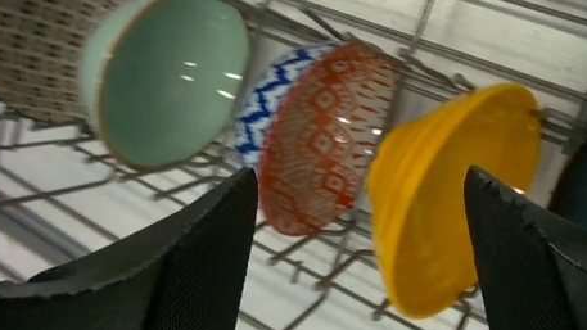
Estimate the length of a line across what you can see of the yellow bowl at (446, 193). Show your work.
Actual size ≈ 10.2 cm
Edge pixels: (386, 289), (500, 84)
Size in the image = √((500 - 386)² + (289 - 84)²) = 235 px
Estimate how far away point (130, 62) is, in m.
0.286
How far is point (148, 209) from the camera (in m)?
0.418
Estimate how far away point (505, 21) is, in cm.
31.3
